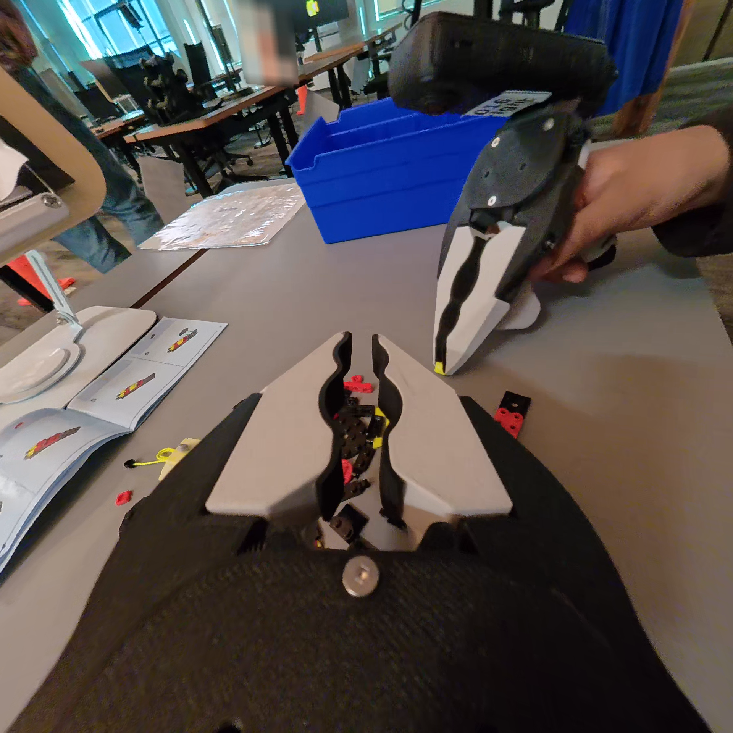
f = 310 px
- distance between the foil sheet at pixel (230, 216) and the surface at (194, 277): 0.200 m
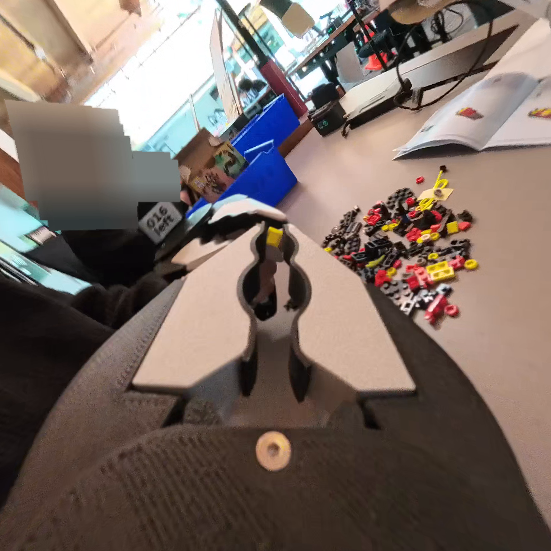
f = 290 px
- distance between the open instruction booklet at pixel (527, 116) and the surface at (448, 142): 0.068 m
